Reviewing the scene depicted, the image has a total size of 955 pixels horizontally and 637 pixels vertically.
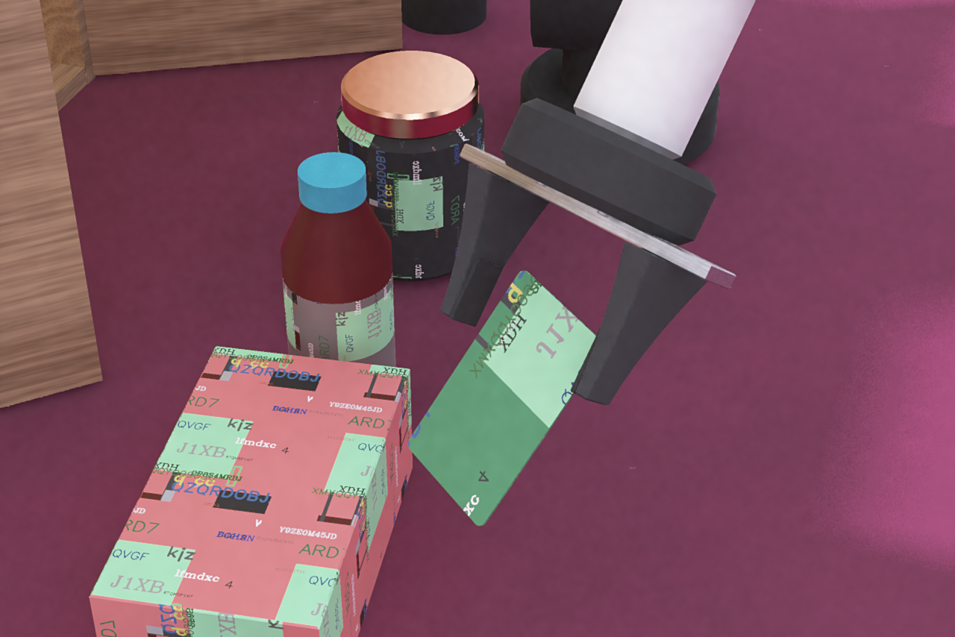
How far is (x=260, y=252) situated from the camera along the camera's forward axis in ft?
3.090

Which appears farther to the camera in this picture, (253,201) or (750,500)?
(253,201)

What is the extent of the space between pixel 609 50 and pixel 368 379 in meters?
0.206

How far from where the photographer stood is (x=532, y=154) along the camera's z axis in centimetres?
61.3

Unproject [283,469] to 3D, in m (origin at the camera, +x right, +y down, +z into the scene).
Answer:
(-0.081, 0.063, 0.709)

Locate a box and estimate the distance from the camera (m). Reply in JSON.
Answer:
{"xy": [265, 503], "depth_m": 0.692}

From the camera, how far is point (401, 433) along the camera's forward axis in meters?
0.760

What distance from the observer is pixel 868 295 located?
0.911 m

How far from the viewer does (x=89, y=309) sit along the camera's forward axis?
2.692 ft

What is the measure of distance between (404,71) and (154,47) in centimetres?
26.6

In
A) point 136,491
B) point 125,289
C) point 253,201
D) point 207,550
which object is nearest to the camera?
point 207,550

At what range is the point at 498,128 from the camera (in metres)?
1.050

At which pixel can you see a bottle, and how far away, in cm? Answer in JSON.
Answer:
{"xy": [338, 268], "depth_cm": 75.8}

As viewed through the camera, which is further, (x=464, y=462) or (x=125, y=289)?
(x=125, y=289)

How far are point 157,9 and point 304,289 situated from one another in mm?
382

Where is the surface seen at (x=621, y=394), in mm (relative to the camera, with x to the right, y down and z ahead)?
(71, 37, 844)

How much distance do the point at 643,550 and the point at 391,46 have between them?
482 millimetres

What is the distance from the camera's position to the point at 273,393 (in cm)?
74.9

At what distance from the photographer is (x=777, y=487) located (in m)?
0.789
